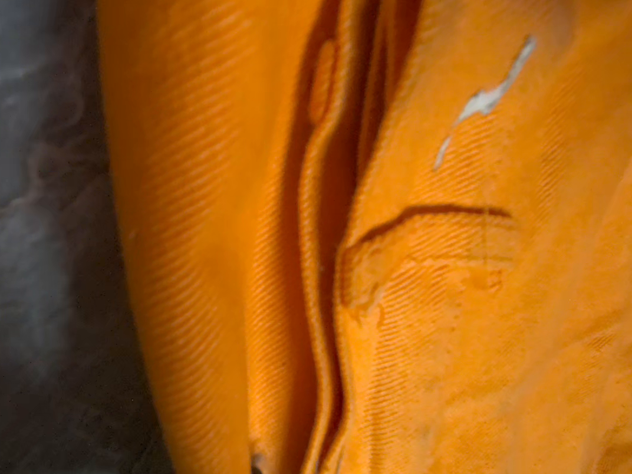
Does point (524,143) appear closer to the camera than point (383,256) in this picture? Answer in JSON. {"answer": false}
Looking at this photo, what's the depth of point (403,71)? (in centimeters) A rough figure will do. Answer in JSON. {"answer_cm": 8}
does point (45,376) exceed 4 cm in distance from the camera
Answer in JSON. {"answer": true}
